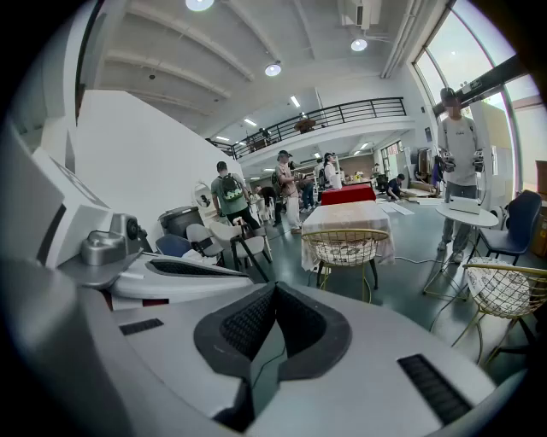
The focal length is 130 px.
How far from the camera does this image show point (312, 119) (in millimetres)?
4157

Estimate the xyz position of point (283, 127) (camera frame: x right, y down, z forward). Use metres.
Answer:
(0.311, -3.769, 4.676)

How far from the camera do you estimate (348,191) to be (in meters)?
1.65

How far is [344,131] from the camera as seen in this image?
3.70m

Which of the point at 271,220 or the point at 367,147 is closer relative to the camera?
the point at 271,220

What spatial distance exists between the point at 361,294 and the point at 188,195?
2996 mm

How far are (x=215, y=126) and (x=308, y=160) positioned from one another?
4594mm

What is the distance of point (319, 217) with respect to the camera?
106.9cm

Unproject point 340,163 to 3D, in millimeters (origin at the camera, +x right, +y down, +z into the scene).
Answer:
(3196, -2724, 5686)

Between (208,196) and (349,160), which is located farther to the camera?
(349,160)

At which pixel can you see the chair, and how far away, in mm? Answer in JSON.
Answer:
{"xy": [346, 247], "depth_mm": 858}

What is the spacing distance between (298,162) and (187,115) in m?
5.33

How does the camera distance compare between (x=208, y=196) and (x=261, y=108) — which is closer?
(x=208, y=196)

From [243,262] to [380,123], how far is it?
18.938 ft

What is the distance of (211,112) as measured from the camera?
12.443 ft

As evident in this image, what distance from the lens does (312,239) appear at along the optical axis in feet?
3.20

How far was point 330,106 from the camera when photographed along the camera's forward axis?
12.160 ft

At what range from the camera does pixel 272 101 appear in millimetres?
3911
